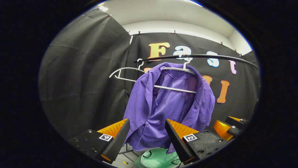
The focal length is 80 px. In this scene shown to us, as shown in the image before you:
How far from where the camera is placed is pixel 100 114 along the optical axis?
1.942ft

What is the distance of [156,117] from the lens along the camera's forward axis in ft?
1.026

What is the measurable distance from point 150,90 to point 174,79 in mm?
131

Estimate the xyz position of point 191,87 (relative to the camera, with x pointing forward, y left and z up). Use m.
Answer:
(0.308, -0.201, -0.013)

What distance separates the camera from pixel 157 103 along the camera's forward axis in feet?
1.026

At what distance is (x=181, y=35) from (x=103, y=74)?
114.1 centimetres

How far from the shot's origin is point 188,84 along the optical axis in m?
0.308

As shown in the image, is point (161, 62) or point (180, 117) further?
point (161, 62)

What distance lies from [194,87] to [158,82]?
0.176 m

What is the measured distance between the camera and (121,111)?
0.902 m

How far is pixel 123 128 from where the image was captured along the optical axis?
0.333ft

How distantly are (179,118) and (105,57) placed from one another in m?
0.833

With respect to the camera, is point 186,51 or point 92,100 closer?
point 92,100

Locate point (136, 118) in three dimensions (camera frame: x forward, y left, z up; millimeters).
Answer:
(241, 42, -135)

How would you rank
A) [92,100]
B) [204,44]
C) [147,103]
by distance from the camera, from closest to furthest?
[147,103] → [92,100] → [204,44]

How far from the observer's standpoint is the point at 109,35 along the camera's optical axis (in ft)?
1.826

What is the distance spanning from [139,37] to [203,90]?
45.44 inches

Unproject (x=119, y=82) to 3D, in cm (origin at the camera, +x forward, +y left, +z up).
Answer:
(87.8, 35.7, 4.1)

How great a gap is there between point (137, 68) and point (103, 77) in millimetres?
372

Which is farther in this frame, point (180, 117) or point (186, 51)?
point (186, 51)

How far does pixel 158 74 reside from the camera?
264 mm

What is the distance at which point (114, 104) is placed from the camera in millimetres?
795

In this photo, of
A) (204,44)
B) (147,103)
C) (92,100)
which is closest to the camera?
(147,103)
